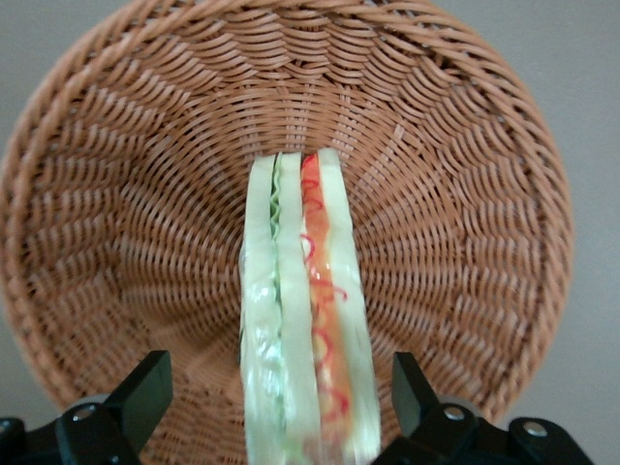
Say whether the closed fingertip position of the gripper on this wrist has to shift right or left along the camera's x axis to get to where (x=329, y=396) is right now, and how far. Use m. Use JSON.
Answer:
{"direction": "right", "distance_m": 0.018}

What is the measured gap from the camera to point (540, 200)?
7.36 inches

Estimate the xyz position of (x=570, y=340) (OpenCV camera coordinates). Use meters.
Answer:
(0.180, 0.072, 0.261)

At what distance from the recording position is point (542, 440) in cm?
9.2

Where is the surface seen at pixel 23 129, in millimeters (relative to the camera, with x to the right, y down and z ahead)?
(-131, -49, 169)

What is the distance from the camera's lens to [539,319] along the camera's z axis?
203mm

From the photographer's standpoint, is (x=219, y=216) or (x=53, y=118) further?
(x=219, y=216)

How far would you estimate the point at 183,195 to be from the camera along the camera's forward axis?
0.223 meters

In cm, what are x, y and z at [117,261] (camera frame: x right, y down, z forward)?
(-12.3, 1.5, 23.7)

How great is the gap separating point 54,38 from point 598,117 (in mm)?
319

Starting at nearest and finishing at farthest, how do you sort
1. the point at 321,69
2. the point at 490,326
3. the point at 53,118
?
1. the point at 53,118
2. the point at 321,69
3. the point at 490,326

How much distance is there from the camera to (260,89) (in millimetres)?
210

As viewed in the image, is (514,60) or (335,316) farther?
(514,60)

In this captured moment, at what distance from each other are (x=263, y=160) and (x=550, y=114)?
0.172m

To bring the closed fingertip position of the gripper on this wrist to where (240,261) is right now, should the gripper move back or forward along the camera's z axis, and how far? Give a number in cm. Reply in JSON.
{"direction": "forward", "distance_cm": 2.5}

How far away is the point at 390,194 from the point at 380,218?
0.016 metres

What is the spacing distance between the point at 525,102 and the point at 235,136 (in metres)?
0.150

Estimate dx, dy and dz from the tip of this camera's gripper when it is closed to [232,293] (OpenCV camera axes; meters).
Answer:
(-0.039, -0.017, 0.076)

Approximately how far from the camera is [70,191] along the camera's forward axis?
0.199m

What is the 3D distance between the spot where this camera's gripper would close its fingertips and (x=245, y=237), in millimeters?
56

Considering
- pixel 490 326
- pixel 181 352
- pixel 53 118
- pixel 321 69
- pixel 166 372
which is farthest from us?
pixel 181 352

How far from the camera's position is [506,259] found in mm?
214

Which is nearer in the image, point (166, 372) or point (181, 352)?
point (166, 372)

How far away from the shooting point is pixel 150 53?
0.174m

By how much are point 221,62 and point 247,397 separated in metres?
0.163

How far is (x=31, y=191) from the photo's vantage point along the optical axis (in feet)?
0.599

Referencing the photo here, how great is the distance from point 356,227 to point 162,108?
0.428ft
